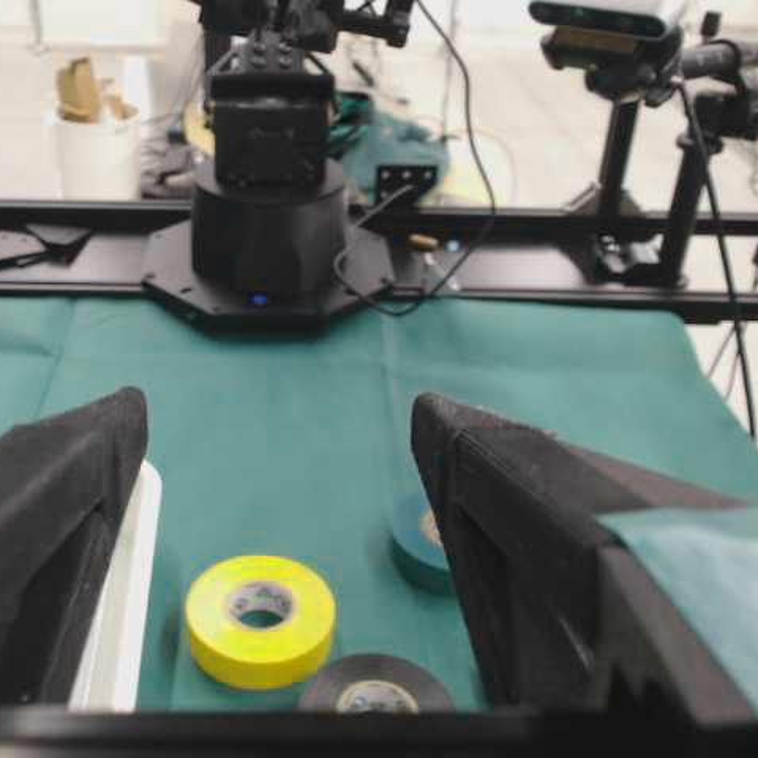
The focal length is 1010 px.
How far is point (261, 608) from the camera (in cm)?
52.0
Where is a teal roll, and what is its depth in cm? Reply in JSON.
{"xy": [419, 553], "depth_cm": 54.5}
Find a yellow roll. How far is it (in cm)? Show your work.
Position in the image: (247, 656)
Endpoints: (187, 622), (333, 622)
Size in the image = 333 - 187 = 146 px
True size: about 7.3 cm
Distance = focal length * true size / size in the image = 1010 * 7.3 / 146 = 50.5 cm
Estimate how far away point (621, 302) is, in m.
0.834
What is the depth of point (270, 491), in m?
0.618
